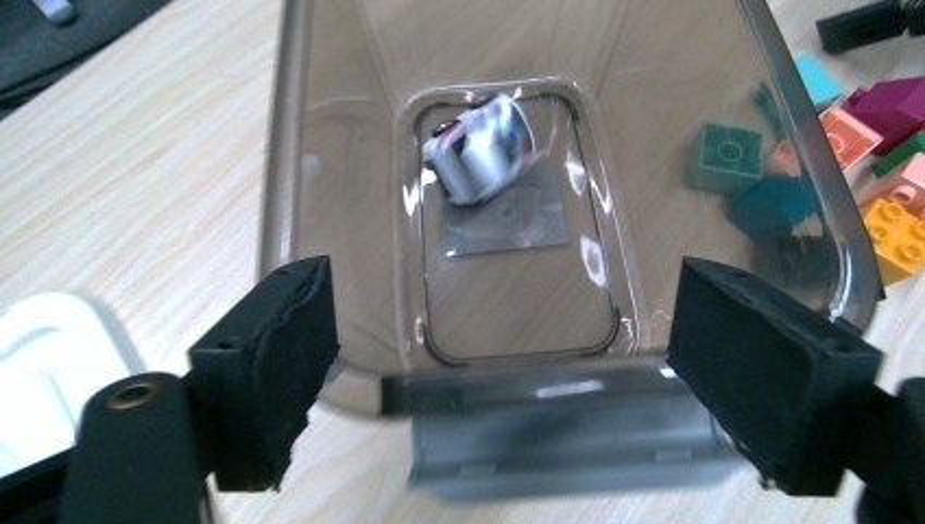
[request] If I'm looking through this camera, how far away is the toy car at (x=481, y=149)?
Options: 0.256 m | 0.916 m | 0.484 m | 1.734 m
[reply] 0.256 m
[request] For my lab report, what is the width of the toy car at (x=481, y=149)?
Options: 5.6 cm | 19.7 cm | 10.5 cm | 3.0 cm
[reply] 5.6 cm
